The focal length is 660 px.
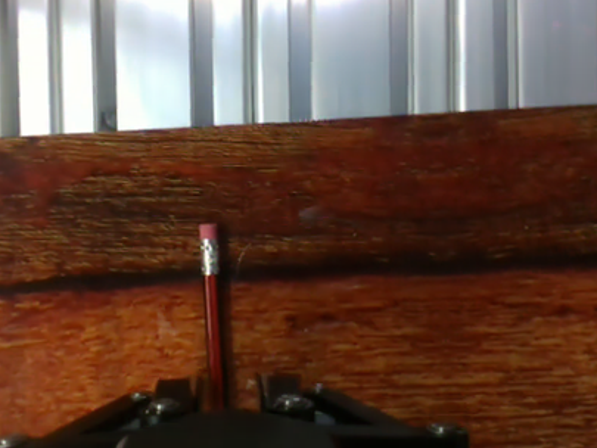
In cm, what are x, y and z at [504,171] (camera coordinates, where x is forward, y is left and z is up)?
(26.5, -7.9, 2.0)

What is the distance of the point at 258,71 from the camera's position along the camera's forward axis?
0.867 ft

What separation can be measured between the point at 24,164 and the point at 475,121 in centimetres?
17.9

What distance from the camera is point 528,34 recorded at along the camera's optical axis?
0.876 feet

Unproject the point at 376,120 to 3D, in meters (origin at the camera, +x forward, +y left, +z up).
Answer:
(0.263, -0.030, 0.041)

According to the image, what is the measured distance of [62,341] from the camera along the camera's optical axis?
0.263 meters

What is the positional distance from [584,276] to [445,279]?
0.052 m

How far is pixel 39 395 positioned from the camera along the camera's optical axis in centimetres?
26.3

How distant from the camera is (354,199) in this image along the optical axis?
264mm

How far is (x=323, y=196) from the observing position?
0.865ft

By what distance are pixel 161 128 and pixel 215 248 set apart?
0.172 ft

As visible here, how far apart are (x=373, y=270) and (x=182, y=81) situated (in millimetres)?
107

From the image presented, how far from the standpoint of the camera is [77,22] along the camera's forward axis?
26.1 cm

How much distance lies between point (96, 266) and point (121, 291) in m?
0.014

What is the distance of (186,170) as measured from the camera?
0.858ft

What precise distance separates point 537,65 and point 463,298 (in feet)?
0.311

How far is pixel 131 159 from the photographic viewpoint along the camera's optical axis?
0.261 metres

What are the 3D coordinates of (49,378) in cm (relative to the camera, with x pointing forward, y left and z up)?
(26.3, 10.0, -6.2)
